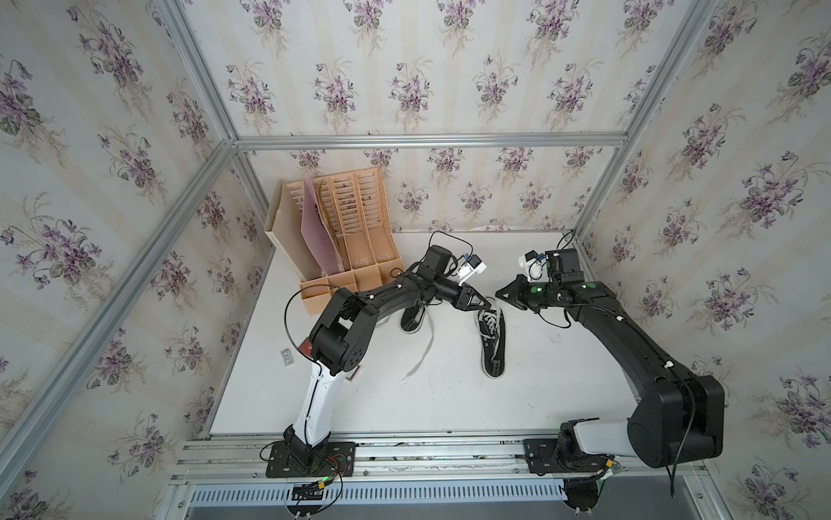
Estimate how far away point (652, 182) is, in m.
0.908
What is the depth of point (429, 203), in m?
1.177
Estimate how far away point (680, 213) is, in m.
0.824
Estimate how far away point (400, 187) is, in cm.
112.9
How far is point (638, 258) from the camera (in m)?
0.981
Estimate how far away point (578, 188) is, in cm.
113.0
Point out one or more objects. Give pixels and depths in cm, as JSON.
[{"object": "pink folder", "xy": [329, 261], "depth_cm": 97.1}]
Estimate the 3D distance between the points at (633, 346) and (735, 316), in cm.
40.7
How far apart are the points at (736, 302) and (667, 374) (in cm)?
42.6
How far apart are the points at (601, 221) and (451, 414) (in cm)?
86.5
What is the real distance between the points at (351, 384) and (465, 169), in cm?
76.4
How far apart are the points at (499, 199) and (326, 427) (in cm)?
91.6
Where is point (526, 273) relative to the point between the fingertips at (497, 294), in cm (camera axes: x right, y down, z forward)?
4.8, -5.8, -8.5
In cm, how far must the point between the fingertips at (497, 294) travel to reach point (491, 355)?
18.3
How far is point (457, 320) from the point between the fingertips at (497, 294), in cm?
19.7
